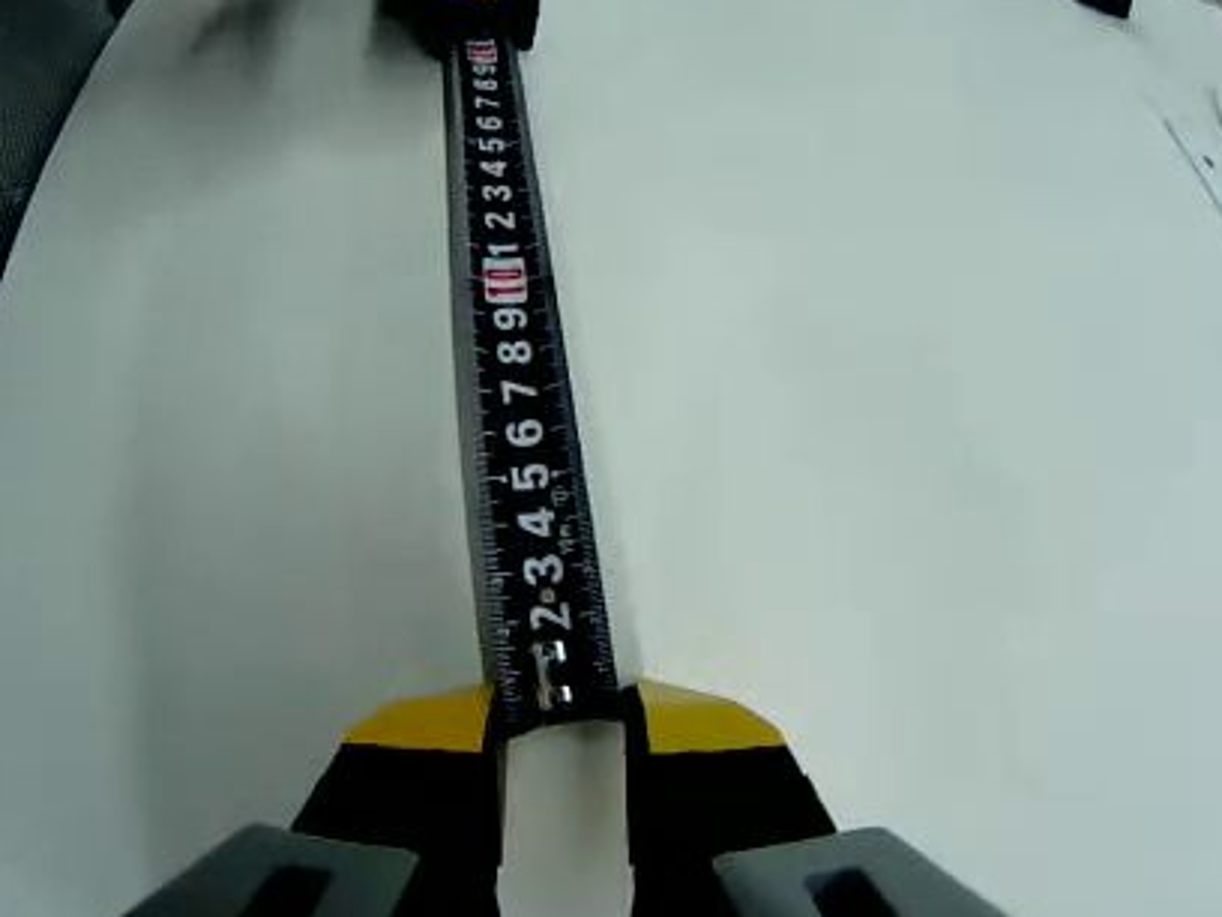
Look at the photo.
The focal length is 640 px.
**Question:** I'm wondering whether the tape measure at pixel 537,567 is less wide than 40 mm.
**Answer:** yes

